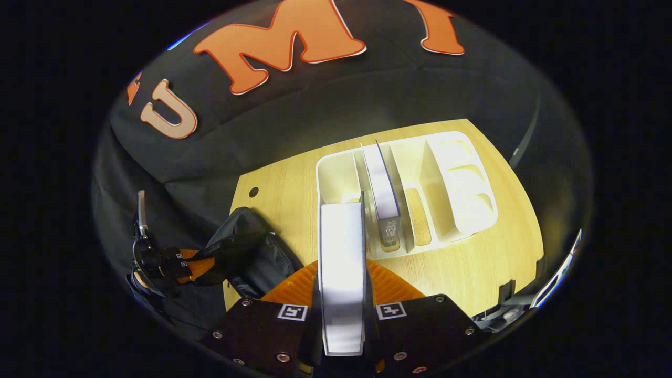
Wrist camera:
In this image, which is closer: point 352,297 or point 412,150? Tell me briefly.

Looking at point 352,297 and point 412,150, the camera sits closer to point 352,297.

Find the distance between point 303,311 and the camera. Tell me briefly.

From the lens, point 303,311 is about 2.5 in away.

Has point 221,158 got more than 10 in of space between it and the camera? Yes or no?

Yes.

Quick one: point 446,128 nearer the lens than point 234,184? Yes or no?

Yes.

What depth does the camera see point 216,209 at? Tell me briefly.

Relative to the camera, point 216,209 sits at a depth of 26.9 in.

If you stretched a string from point 216,209 straight to point 221,158, how long would it be? Tell me briefly.

The vector from point 216,209 to point 221,158 has a length of 11.9 in.

How far is point 446,128 located from point 303,311? Tell me briefly.

Point 446,128 and point 303,311 are 27.3 in apart.

